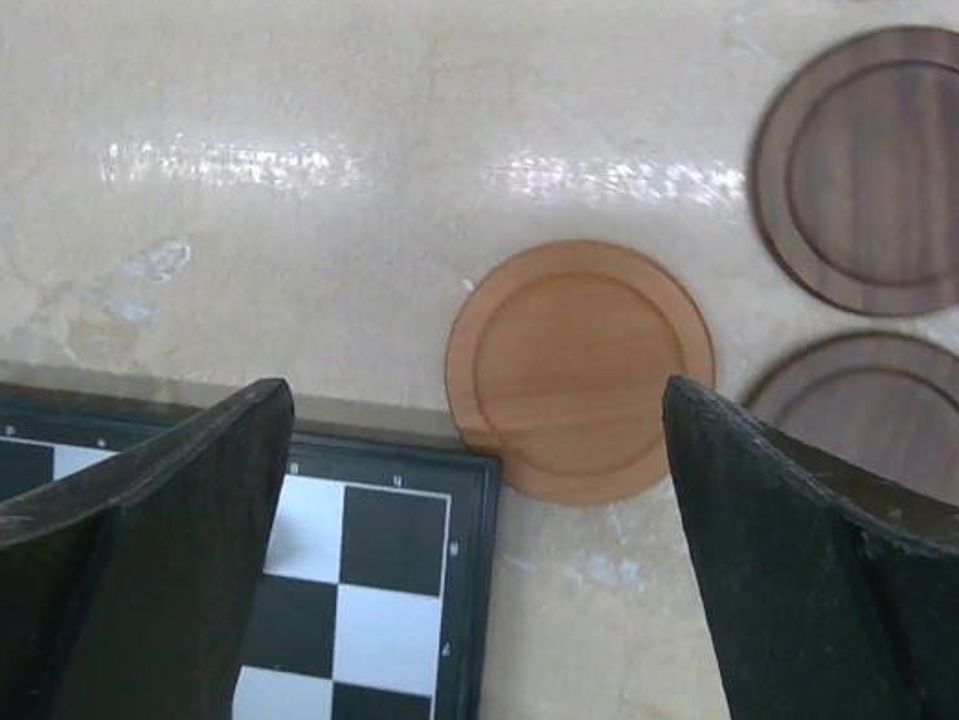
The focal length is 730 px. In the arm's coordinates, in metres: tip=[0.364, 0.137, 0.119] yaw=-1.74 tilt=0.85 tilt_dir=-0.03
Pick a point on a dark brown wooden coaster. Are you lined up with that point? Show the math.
Dark brown wooden coaster: at (902, 168)
Where the gripper would land, going straight down: (522, 350)
Error right in the picture ≈ 0.119 m
Error up in the picture ≈ 0.059 m
Picture right, in the arm's axes = (cos(yaw), sin(yaw)) = (cos(-1.74), sin(-1.74)) = (-0.168, -0.986)
Picture up, in the arm's axes = (-sin(yaw), cos(yaw)) = (0.986, -0.168)
Move = error right * picture right + error up * picture up = 0.119 * (-0.168, -0.986) + 0.059 * (0.986, -0.168) = (0.038, -0.127) m
New position = tip + move = (0.364, 0.137) + (0.038, -0.127) = (0.402, 0.010) m
Distance to move = sqrt(0.038^2 + (-0.127)^2) = 0.133 m
Lined up (within 0.02 m)? 0.133 >= 0.02, so no
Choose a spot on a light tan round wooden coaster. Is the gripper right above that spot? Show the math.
Light tan round wooden coaster: at (568, 342)
Where the gripper would land, going straight down: (522, 350)
Error right in the picture ≈ 0.015 m
Error up in the picture ≈ 0.003 m
Picture right, in the arm's axes = (cos(yaw), sin(yaw)) = (cos(-1.74), sin(-1.74)) = (-0.168, -0.986)
Picture up, in the arm's axes = (-sin(yaw), cos(yaw)) = (0.986, -0.168)
Move = error right * picture right + error up * picture up = 0.015 * (-0.168, -0.986) + 0.003 * (0.986, -0.168) = (0.000, -0.015) m
New position = tip + move = (0.364, 0.137) + (0.000, -0.015) = (0.364, 0.122) m
Distance to move = sqrt(0.000^2 + (-0.015)^2) = 0.015 m
Lined up (within 0.02 m)? 0.015 < 0.02, so yes
